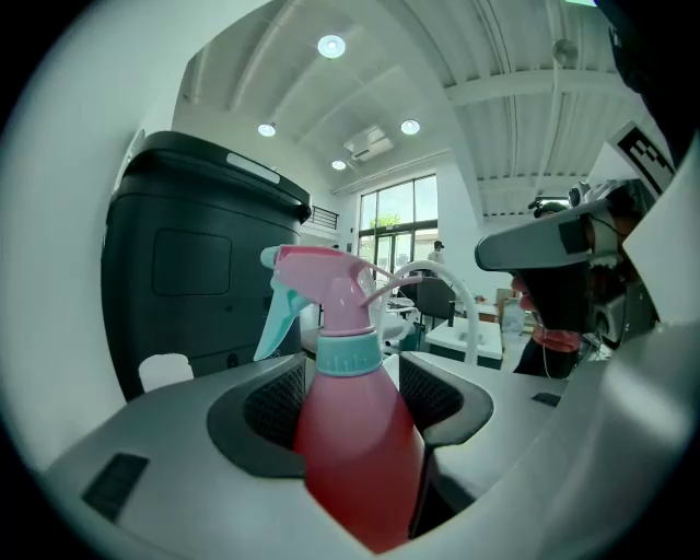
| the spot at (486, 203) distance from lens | 2887 millimetres |
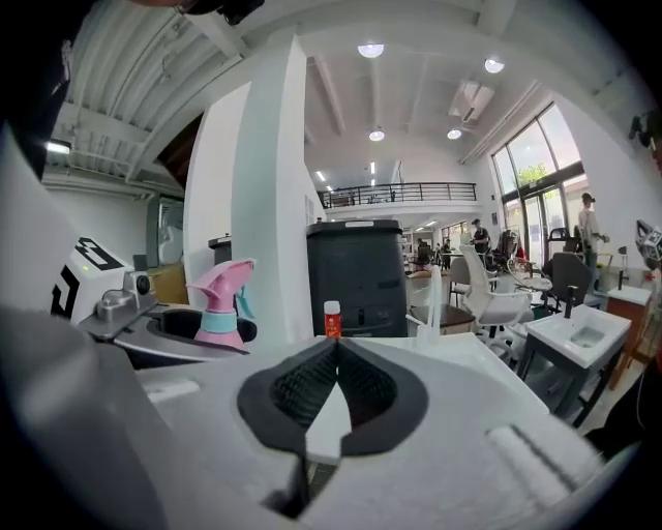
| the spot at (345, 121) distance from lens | 4094 millimetres |
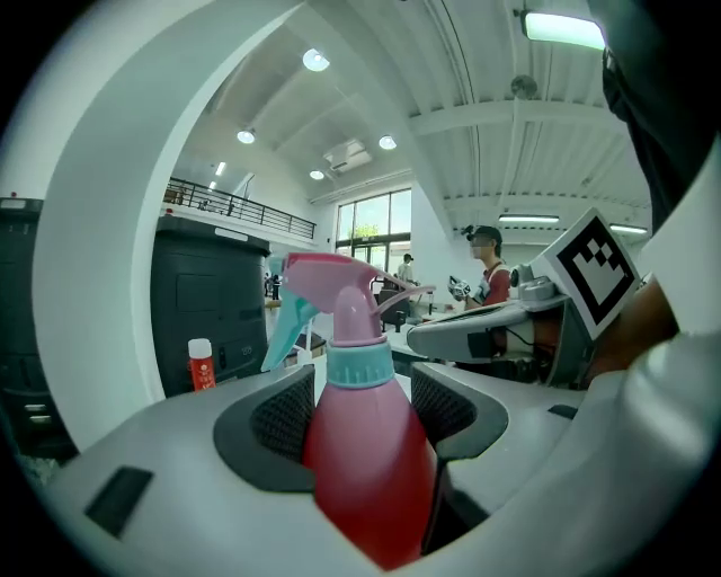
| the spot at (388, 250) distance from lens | 5746 millimetres |
